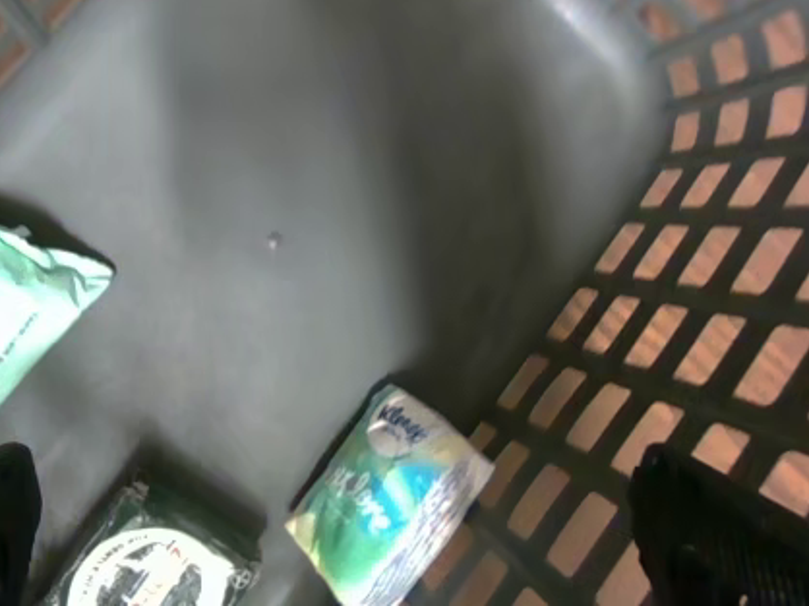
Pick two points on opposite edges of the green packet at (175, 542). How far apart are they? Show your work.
Physical size: about 6.7 cm
Endpoints: (84, 542), (256, 542)
Size in the image = 256 - 84 = 172 px
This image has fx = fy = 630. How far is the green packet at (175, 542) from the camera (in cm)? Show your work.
Depth = focal length * physical size / size in the image = 630 * 6.7 / 172 = 24.5 cm
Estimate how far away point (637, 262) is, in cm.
25.8
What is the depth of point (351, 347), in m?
0.272
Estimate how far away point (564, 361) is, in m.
0.252
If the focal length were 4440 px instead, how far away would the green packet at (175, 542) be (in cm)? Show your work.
Depth = focal length * physical size / size in the image = 4440 * 6.7 / 172 = 173.0 cm
